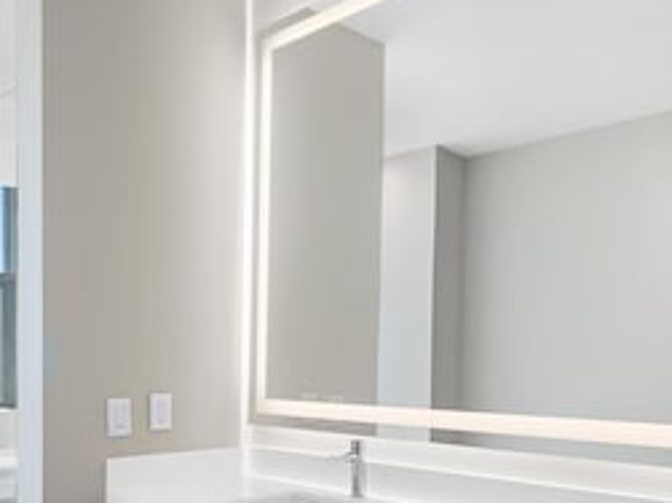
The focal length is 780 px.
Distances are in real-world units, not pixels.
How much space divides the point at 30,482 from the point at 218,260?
2.94 feet

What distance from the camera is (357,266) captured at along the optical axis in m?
2.36

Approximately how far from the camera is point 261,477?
2.52 meters

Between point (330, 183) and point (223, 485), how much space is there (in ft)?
3.29

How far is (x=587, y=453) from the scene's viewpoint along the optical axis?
70.6 inches

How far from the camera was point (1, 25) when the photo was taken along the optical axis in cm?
319

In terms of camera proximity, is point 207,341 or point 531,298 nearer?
point 531,298

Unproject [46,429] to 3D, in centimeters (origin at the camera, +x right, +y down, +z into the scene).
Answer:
(-80, 51, 219)

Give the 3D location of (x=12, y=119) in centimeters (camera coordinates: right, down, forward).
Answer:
(-100, -39, 260)

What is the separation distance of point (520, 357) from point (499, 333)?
0.09 metres

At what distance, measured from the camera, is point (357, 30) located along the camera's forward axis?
250 centimetres

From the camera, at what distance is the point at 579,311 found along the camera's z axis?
1823mm

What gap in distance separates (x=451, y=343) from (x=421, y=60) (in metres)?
0.80

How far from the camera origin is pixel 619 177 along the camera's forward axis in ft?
5.87

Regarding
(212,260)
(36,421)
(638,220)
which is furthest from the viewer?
(212,260)

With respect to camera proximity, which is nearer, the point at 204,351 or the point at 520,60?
the point at 520,60

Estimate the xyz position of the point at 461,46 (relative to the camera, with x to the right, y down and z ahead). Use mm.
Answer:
(347, -537, 2196)

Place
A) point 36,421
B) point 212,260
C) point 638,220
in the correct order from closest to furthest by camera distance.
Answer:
point 638,220
point 36,421
point 212,260

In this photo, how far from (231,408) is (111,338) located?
0.51m

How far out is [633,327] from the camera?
67.7 inches

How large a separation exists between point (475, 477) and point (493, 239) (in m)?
0.62

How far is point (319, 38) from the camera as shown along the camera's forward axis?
8.60ft

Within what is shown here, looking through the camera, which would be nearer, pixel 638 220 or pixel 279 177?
pixel 638 220
